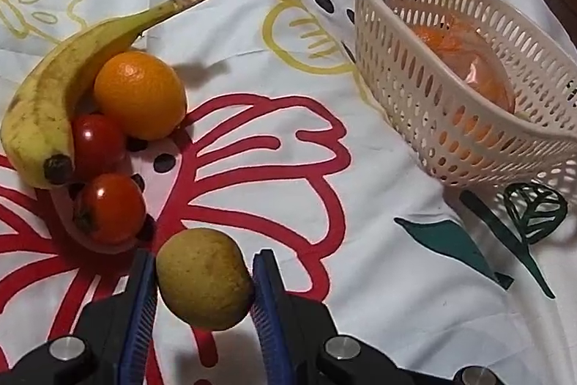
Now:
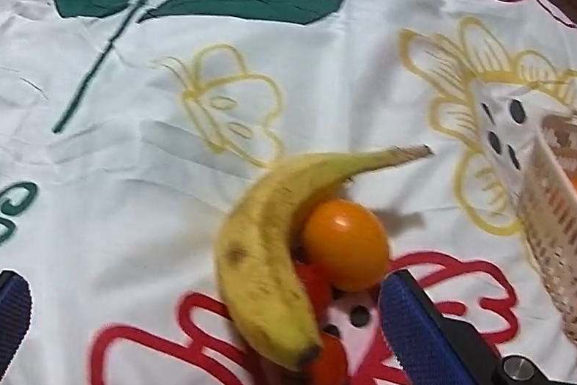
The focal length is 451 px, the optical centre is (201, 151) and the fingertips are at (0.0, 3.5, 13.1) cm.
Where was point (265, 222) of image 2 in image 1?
[46, 75]
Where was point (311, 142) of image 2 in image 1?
[112, 16]
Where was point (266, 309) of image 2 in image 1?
[21, 132]
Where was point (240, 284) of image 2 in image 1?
[9, 122]
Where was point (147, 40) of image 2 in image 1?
out of view
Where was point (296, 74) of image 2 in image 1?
out of view
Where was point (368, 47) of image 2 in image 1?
out of view
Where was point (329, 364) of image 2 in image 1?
[112, 197]
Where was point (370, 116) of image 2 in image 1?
out of view
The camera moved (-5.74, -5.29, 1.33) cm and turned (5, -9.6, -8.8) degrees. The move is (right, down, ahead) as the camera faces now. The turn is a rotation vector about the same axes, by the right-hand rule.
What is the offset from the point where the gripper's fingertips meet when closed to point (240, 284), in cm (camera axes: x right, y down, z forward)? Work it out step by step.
Match in image 1: (9, 122)
Lens distortion: too large to triangulate
Depth: about 15.7 cm
Right of the camera: about 1.4 cm
Down from the camera: about 4.8 cm
From the fingertips = (right, down, depth) - fingertips = (1.4, 4.8, 15.7) - (0.0, 3.5, 13.1) = (1.4, 1.3, 2.6) cm
Between the fingers? no
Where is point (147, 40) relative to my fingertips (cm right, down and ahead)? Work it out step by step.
Match in image 1: out of view, so can't triangulate
Depth: about 27.5 cm
Right of the camera: about -3.4 cm
Down from the camera: about -6.9 cm
From the fingertips = (right, down, depth) - fingertips = (-3.4, -6.9, 27.5) - (0.0, 3.5, 13.1) = (-3.4, -10.4, 14.4) cm
Between the fingers? no
